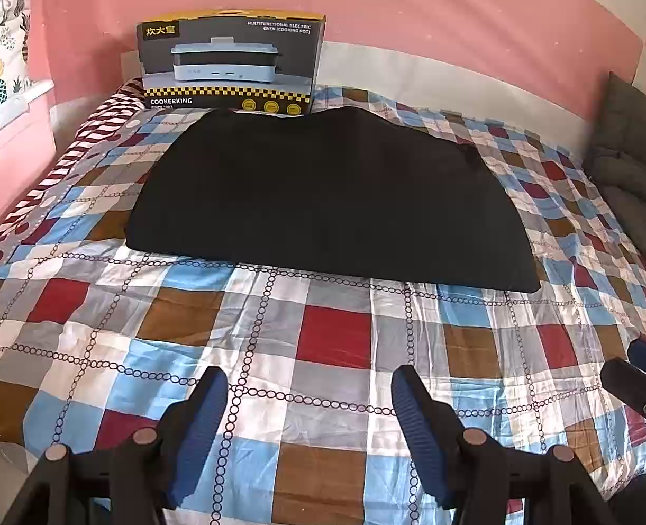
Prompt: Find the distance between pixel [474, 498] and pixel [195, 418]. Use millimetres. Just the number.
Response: 75

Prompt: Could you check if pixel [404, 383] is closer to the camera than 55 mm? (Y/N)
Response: N

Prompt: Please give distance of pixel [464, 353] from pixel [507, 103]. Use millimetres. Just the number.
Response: 894

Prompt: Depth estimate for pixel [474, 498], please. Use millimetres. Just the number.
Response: 50

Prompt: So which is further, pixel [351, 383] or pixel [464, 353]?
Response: pixel [464, 353]

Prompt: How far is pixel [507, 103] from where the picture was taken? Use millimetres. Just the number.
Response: 818

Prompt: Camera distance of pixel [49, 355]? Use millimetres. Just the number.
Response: 227

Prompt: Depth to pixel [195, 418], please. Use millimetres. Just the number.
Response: 79

